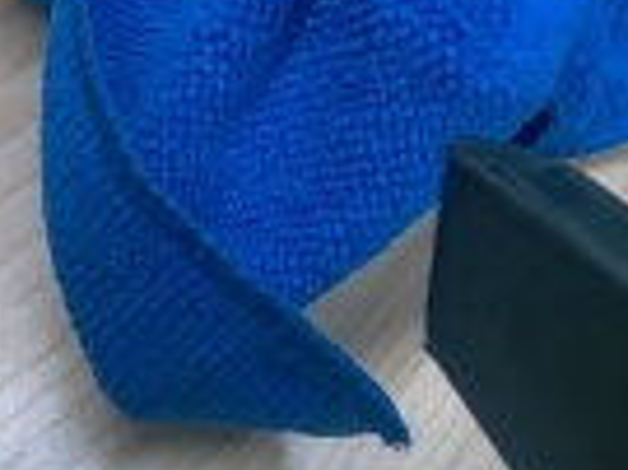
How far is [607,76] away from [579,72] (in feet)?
0.039

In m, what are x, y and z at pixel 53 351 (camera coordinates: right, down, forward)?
(-0.039, 0.018, 0.150)

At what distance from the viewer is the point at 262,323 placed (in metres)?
0.101

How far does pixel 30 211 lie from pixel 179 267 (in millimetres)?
70

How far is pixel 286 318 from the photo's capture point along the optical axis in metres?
0.100

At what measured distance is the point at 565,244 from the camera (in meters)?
0.081

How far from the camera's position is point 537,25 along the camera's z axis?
0.417 ft

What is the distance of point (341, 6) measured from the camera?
0.113m

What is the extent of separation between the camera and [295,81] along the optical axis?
0.116 metres

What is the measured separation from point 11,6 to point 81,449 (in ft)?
0.284

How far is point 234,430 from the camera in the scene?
0.151m

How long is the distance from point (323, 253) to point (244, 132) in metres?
0.016

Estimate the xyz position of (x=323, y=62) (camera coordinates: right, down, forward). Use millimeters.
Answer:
(1, -19, 115)

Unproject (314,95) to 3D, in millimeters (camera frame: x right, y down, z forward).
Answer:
(0, -16, 115)

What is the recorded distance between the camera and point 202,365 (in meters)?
0.105

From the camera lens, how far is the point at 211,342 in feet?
0.338
